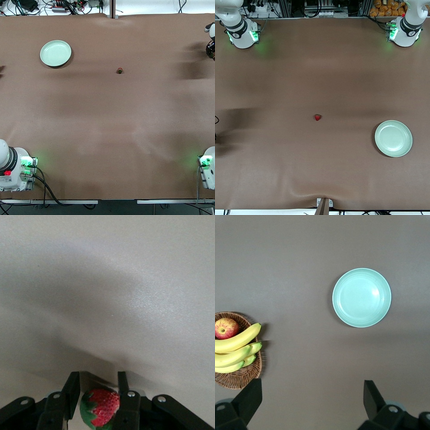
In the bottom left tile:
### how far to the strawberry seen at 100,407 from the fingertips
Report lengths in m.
0.026

